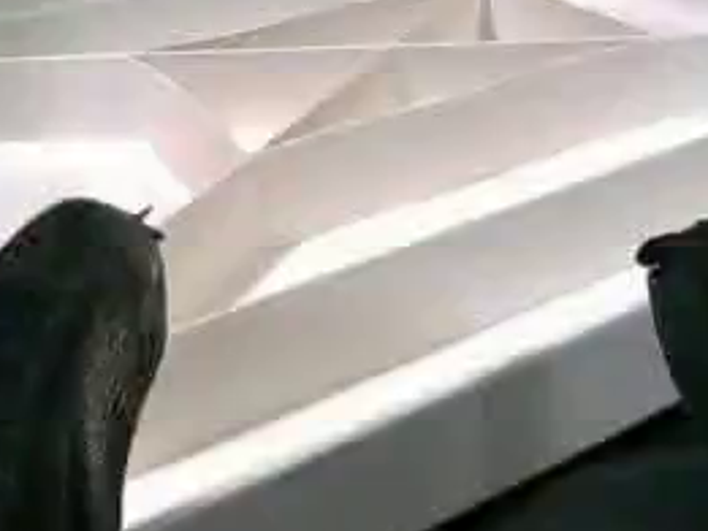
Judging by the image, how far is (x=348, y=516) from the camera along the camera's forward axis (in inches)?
7.78

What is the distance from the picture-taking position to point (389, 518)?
0.204 m

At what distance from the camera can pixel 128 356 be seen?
0.291 feet

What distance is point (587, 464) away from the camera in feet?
0.756

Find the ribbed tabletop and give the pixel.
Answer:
[372, 161]

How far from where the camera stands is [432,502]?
20.9cm

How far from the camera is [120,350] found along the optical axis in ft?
0.287

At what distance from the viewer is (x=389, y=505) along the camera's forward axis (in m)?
0.202

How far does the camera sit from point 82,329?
3.21 inches

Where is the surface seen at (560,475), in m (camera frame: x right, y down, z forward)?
(0.043, 0.044, 0.228)

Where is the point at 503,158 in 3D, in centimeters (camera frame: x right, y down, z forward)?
(4.5, -3.2, 32.0)
